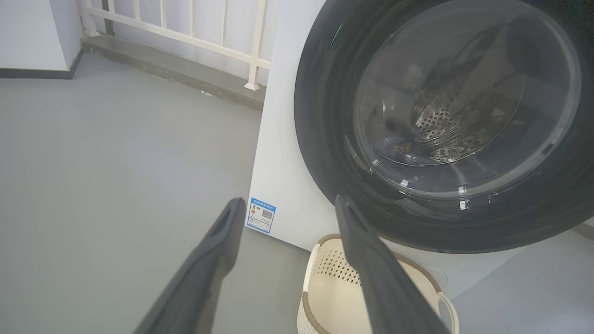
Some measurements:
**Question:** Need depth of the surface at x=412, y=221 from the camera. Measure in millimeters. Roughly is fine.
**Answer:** 448 mm from the camera.

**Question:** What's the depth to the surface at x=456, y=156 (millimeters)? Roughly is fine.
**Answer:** 416 mm.

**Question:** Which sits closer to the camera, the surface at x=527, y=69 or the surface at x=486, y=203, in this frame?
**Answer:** The closer one is the surface at x=527, y=69.

